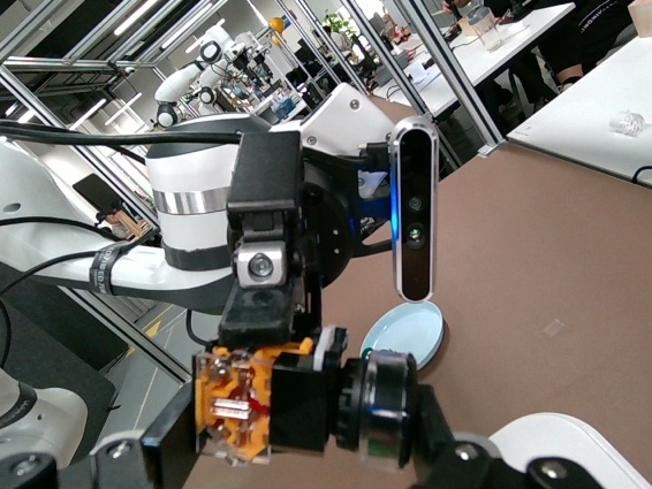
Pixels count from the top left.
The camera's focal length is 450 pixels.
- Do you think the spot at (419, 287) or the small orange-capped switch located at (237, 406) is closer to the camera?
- That would be the small orange-capped switch located at (237, 406).
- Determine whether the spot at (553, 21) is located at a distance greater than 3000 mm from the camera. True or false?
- False.
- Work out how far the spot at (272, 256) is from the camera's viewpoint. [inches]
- The camera is 5.9 in from the spot at (272, 256).
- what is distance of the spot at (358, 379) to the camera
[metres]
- I'd estimate 0.127 m.
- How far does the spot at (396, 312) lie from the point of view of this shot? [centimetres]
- Roughly 91.9 cm from the viewpoint.
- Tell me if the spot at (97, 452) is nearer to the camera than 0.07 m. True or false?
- False.
